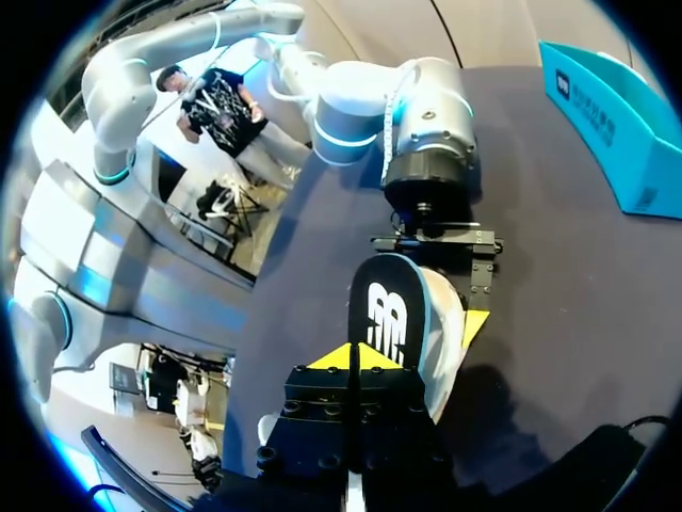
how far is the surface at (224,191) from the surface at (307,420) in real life Around 240.0 cm.
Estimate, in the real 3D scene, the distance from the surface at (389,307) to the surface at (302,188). Around 42.7 cm.
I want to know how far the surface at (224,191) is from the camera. Around 191.4 cm.
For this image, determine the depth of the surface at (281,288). Around 37.4 cm.
